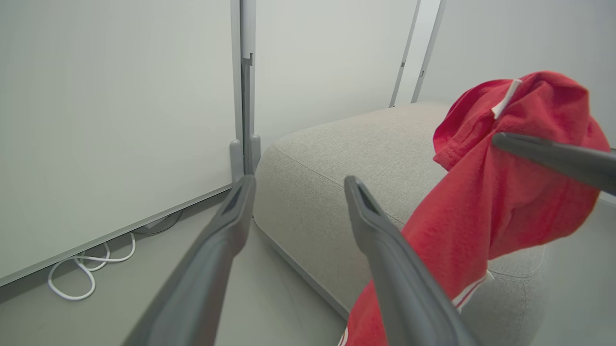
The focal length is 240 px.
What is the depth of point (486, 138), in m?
0.161
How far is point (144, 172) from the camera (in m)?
0.580
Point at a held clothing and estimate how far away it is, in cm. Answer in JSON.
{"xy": [481, 211], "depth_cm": 15.6}
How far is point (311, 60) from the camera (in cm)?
84.5
